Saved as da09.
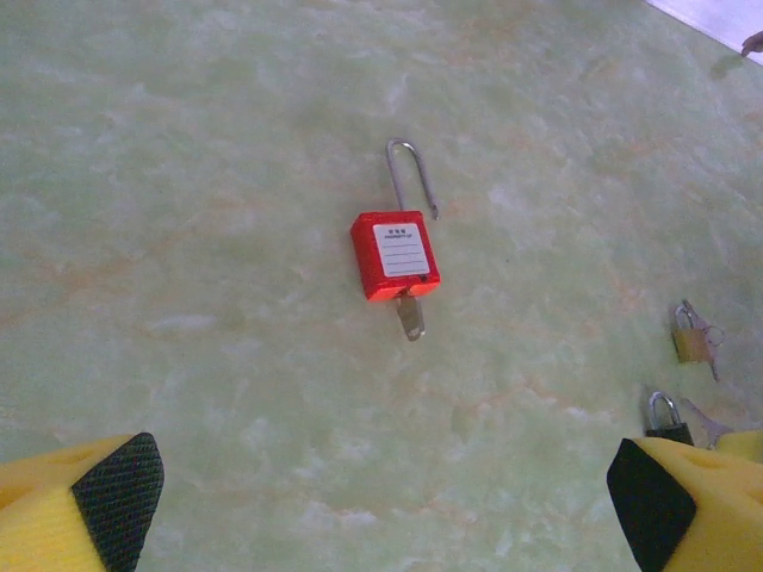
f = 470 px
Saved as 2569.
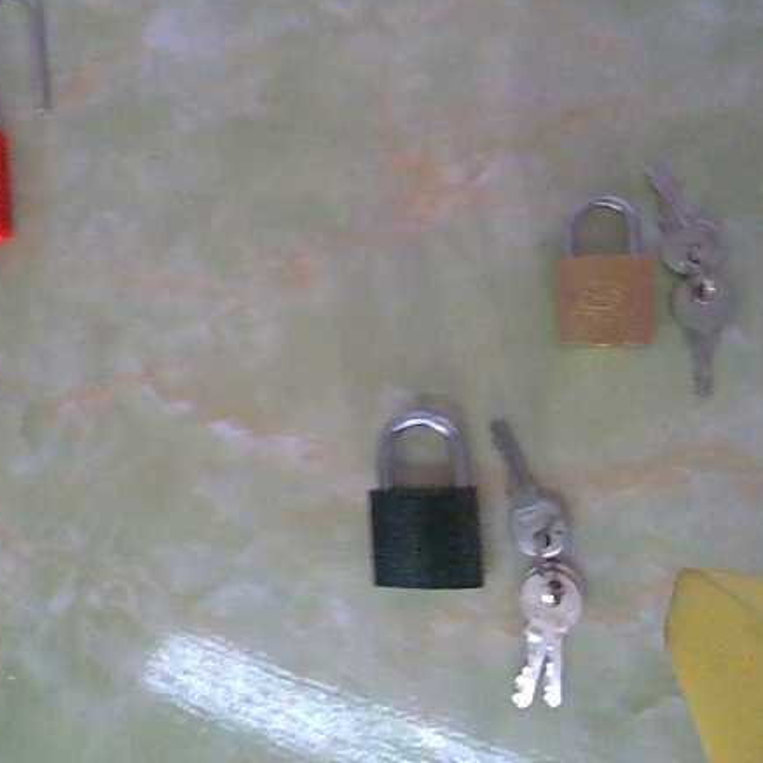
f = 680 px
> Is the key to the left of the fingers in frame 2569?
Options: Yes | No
No
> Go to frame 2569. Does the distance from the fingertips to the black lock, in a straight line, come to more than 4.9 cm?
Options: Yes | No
Yes
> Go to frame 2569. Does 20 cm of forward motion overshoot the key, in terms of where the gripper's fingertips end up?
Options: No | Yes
Yes
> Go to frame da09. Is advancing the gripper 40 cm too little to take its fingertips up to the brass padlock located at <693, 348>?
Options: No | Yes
No
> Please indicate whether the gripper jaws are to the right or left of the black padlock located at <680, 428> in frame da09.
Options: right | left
left
